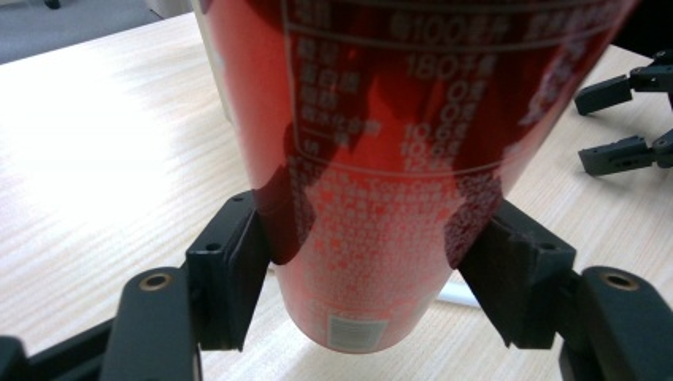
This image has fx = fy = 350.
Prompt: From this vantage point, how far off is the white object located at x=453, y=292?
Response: Approximately 20.5 centimeters.

